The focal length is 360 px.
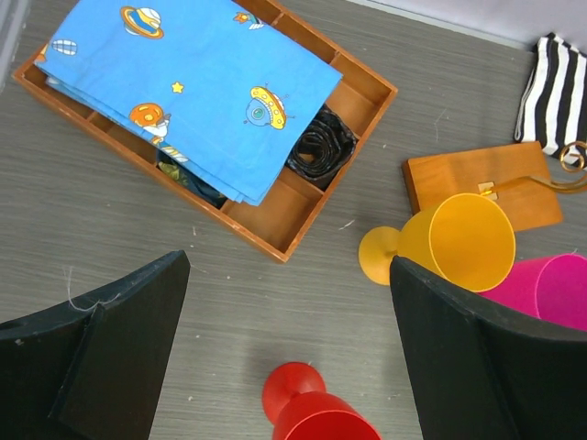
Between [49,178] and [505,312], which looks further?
[49,178]

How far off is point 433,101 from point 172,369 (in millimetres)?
486

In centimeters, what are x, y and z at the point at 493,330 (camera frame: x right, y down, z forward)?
(4.2, 2.3, 7.4)

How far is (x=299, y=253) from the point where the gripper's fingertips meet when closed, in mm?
289

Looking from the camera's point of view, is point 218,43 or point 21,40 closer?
point 218,43

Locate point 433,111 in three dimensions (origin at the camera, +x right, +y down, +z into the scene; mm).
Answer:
(198, -157, 507)

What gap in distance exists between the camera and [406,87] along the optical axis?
50.6 centimetres

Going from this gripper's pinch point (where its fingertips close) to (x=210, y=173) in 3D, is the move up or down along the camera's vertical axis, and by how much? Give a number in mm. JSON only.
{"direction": "up", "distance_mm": 67}

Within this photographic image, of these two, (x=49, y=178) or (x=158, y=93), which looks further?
(x=49, y=178)

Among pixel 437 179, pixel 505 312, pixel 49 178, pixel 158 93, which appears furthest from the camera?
pixel 437 179

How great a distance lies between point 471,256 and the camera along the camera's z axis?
346 millimetres

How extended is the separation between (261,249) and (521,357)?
13.62 inches

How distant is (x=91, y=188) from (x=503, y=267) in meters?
0.43

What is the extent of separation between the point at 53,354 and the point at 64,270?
0.38 meters

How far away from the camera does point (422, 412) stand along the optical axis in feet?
0.37

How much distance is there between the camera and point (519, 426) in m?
0.07

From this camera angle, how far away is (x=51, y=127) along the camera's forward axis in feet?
1.34

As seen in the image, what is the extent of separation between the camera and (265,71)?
384 millimetres

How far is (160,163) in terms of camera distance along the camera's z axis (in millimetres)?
361

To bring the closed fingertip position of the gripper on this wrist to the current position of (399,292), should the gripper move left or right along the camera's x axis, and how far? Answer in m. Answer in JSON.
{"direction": "right", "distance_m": 0.043}

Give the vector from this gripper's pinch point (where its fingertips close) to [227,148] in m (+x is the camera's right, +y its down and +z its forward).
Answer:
(-0.068, -0.093, 0.228)

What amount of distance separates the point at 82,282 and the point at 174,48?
0.894 ft

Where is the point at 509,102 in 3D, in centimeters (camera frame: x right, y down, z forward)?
(32.4, -18.0, 53.4)

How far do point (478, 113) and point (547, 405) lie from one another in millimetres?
547

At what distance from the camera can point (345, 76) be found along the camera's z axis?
1.548ft

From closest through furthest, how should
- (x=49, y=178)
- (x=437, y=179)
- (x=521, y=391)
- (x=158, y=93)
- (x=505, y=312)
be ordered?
(x=521, y=391) → (x=505, y=312) → (x=158, y=93) → (x=49, y=178) → (x=437, y=179)

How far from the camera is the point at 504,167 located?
48.8 cm
